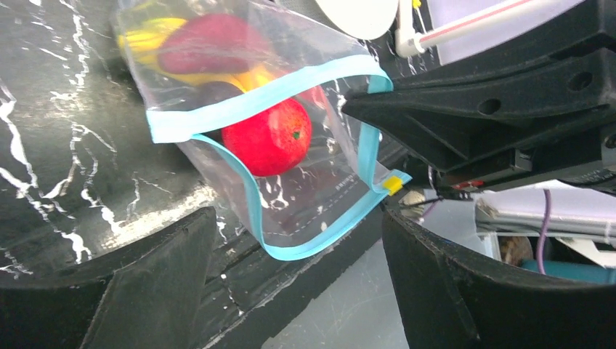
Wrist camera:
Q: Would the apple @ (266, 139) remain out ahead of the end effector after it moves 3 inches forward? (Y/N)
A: Y.
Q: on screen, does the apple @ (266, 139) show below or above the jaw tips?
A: Above.
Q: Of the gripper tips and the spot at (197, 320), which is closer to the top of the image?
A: The gripper tips.
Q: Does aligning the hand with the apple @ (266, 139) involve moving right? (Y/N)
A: N.
